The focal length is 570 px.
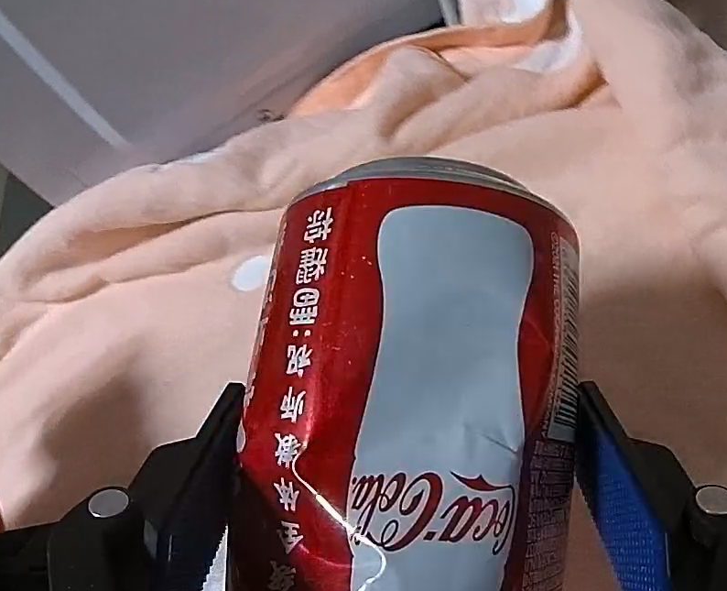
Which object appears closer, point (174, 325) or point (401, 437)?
point (401, 437)

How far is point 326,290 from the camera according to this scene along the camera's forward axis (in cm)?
9.6

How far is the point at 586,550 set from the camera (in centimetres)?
16.2

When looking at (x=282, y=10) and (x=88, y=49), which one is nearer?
(x=88, y=49)

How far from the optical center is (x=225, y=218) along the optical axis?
0.924ft

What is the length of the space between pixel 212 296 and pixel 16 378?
0.18 m

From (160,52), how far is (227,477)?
0.23 m

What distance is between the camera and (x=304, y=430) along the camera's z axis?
9.0 centimetres

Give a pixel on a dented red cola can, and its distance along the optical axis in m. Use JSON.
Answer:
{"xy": [409, 450], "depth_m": 0.086}

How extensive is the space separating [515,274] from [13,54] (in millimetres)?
267

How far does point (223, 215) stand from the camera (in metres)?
0.28

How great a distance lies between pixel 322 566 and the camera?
0.08 meters

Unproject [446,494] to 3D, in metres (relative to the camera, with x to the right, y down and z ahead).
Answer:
(0.012, 0.031, 0.084)

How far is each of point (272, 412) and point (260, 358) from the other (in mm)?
12

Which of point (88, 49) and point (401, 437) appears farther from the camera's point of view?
point (88, 49)

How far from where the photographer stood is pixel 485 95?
0.783ft

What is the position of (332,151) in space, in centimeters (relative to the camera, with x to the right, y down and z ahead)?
(-1.4, -6.5, 25.2)

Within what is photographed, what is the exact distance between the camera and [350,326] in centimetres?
9.3
